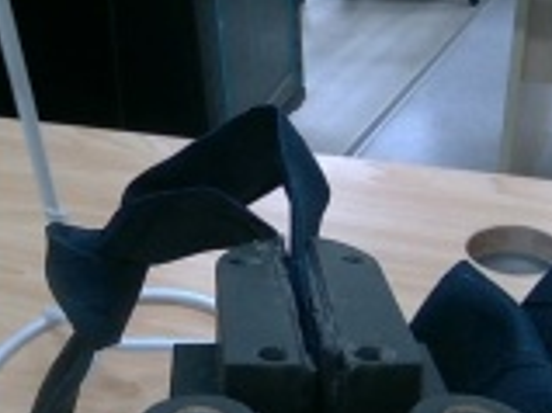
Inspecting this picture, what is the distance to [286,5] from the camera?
201.0cm

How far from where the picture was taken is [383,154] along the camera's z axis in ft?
6.58

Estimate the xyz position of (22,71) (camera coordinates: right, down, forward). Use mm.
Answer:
(-87, -46, 258)

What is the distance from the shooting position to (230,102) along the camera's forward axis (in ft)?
5.77

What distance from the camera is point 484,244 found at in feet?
1.31

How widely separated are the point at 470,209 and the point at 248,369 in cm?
36.9

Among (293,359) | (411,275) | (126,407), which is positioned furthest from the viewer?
(411,275)

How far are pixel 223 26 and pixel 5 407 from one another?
143.1 cm

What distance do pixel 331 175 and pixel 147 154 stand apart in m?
0.14

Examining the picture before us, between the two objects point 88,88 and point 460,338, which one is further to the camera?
point 88,88

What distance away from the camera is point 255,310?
9.0 cm

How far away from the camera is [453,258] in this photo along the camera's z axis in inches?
15.31

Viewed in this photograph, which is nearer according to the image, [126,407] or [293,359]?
[293,359]

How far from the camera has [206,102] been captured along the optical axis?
5.291ft

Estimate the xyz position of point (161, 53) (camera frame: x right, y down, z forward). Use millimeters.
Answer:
(-228, -299, 1503)

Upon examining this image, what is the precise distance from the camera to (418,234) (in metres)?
0.41

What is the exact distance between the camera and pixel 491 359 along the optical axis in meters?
0.10

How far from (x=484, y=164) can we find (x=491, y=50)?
2.867ft

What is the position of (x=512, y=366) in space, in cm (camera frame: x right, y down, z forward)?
(3.1, 2.1, 10.0)

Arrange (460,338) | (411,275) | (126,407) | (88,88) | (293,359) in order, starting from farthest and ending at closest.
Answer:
(88,88) → (411,275) → (126,407) → (460,338) → (293,359)

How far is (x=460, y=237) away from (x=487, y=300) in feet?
0.99

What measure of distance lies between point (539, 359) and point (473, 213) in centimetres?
33.4
